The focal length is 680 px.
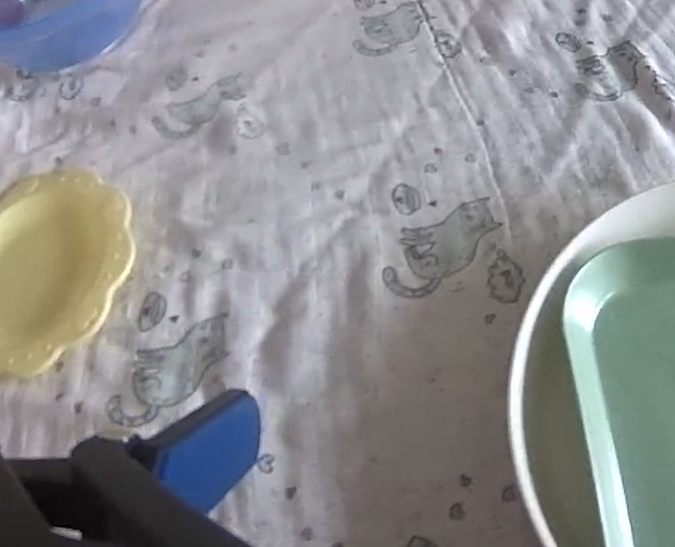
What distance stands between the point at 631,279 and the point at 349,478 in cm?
11.6

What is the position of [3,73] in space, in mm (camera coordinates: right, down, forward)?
(-195, -107, 343)

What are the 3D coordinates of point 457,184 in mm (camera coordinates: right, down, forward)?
(47, -35, 262)

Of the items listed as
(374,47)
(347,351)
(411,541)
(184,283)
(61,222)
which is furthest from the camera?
(374,47)

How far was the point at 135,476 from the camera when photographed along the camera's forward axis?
0.297 feet

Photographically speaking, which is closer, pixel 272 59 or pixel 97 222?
pixel 97 222

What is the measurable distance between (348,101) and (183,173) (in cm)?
7.9

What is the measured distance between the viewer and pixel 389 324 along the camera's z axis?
0.761ft

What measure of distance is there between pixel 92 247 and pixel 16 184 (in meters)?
0.066

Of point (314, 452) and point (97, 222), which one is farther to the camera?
point (97, 222)

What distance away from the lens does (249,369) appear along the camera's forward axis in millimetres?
230

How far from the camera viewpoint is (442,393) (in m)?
0.217

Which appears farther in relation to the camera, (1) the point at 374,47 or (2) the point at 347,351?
(1) the point at 374,47

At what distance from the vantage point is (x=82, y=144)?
11.90 inches

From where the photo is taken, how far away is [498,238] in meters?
0.245

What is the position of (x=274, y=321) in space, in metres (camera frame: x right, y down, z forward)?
(-0.022, 0.017, 0.238)

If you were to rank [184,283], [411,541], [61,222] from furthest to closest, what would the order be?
[61,222] > [184,283] > [411,541]

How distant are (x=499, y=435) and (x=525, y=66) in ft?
0.575

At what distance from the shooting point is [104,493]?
86 mm

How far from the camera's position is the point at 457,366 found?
0.725ft

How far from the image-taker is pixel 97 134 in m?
0.304

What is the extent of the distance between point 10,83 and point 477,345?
28.7 centimetres

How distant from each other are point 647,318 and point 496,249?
0.060 metres
